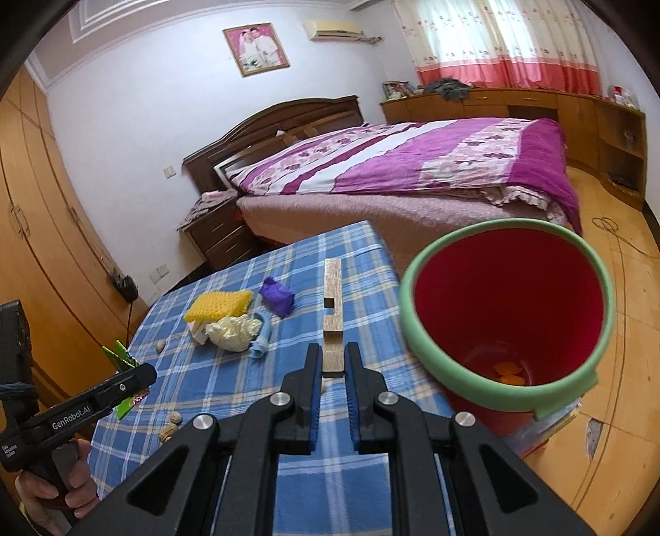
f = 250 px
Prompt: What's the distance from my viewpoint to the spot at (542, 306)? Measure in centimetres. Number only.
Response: 27.4

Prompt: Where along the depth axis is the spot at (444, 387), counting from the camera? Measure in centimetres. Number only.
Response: 18.7

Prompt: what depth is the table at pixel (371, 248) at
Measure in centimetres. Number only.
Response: 39.8

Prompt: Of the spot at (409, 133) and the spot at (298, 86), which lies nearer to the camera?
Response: spot at (409, 133)

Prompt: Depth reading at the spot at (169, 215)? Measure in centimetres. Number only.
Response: 169.3

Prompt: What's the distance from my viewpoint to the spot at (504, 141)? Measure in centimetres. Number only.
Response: 77.3

